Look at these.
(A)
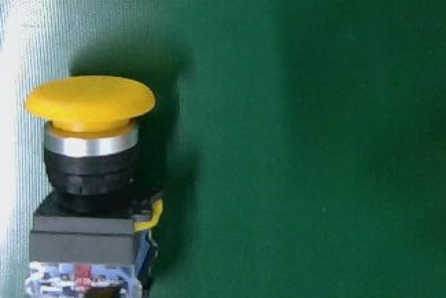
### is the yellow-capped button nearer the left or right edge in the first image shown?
Left.

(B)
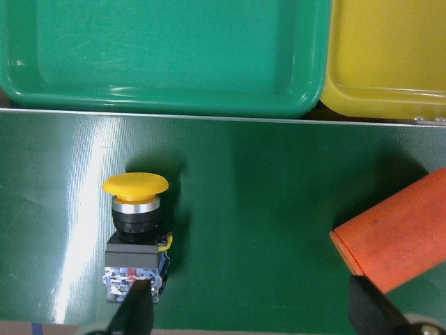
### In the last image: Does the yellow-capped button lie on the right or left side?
Left.

